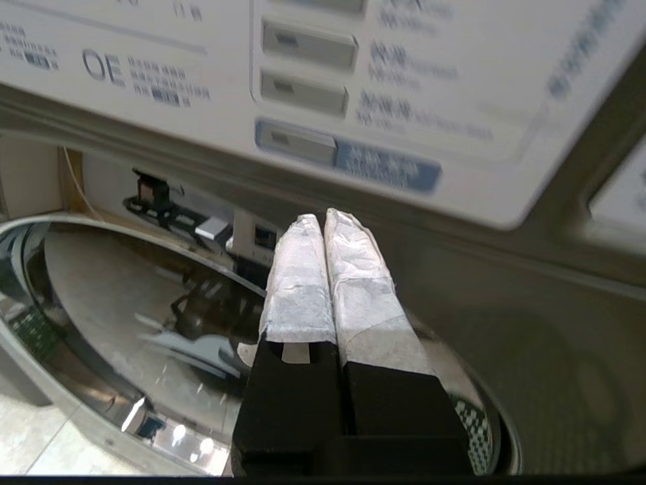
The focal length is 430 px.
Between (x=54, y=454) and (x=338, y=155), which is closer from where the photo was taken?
(x=338, y=155)

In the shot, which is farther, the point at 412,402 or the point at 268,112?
the point at 268,112

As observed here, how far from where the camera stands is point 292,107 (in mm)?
145

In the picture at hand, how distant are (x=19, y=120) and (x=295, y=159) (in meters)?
0.121

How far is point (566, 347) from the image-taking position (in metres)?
0.183

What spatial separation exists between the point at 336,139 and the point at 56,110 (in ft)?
0.369

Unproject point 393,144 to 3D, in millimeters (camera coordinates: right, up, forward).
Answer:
(23, 32, 146)

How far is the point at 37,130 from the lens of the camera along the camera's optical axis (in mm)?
176

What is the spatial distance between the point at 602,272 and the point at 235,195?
0.137 meters

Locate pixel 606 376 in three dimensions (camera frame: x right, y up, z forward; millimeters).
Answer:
(114, -54, 186)

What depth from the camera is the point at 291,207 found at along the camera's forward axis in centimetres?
17.4

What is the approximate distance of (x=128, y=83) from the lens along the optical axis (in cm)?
14.9

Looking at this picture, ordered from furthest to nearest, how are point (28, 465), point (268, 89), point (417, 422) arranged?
1. point (28, 465)
2. point (268, 89)
3. point (417, 422)

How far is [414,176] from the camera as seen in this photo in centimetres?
15.0

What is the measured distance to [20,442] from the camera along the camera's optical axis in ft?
2.776

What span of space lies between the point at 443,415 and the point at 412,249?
0.337 ft

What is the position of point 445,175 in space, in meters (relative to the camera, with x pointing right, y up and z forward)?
(0.039, 0.022, 0.147)

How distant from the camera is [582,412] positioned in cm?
20.1

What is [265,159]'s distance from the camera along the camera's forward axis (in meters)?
0.161

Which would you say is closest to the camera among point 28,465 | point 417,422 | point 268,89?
point 417,422

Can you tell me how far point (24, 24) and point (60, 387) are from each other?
1.629 feet

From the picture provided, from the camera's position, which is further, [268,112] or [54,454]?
[54,454]
